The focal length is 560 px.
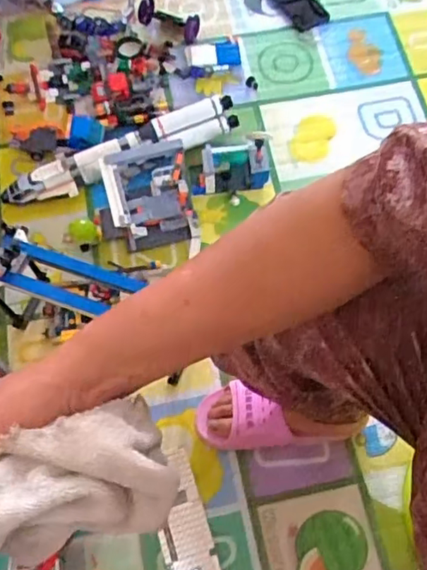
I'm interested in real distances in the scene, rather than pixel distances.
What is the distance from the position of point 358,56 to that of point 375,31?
0.063 m

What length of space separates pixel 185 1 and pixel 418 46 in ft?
1.604

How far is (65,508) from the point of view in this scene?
335 millimetres

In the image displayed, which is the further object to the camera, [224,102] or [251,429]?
[224,102]

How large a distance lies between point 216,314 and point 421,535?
24.1 centimetres

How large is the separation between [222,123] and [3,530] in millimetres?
818

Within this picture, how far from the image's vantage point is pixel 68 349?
1.229ft

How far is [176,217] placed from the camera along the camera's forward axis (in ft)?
3.179

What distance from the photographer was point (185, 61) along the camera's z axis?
1.152m

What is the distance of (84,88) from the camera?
1.121m

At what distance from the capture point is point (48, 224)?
101.3cm

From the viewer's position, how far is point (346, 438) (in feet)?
2.686

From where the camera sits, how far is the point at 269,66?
1.133m

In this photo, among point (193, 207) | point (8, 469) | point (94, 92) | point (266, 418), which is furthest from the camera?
point (94, 92)

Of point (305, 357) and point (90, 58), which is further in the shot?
point (90, 58)

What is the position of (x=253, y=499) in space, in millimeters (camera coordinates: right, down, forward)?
(58, 308, 793)

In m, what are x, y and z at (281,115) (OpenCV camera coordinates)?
(0.130, -0.316, 1.072)

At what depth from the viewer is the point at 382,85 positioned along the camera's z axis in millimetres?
1094

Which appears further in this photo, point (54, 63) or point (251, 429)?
point (54, 63)

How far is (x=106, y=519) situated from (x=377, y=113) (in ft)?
3.092

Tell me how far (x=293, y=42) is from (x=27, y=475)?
1.035 meters

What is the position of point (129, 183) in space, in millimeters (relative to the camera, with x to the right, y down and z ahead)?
(-151, -183, 1043)

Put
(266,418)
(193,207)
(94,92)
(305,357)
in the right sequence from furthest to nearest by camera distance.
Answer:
1. (94,92)
2. (193,207)
3. (266,418)
4. (305,357)
